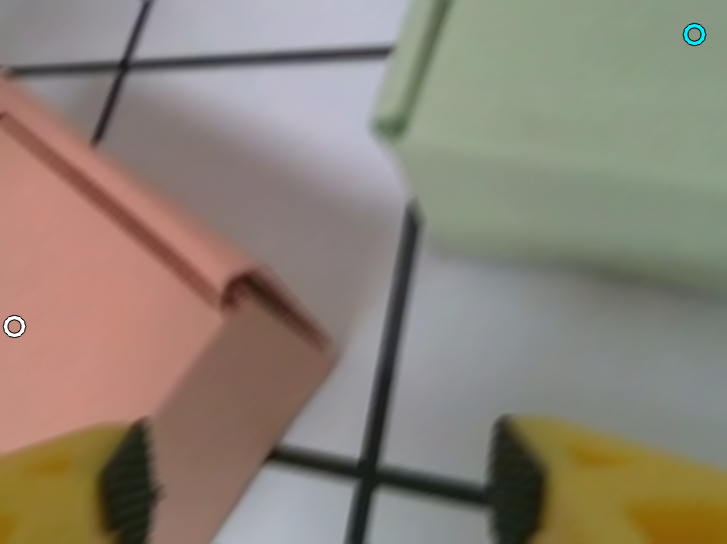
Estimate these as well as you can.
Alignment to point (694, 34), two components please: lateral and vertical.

right 2.3 inches, up 1.5 inches

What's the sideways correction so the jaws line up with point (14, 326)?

left 2.3 inches

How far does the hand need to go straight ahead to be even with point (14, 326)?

2.0 inches

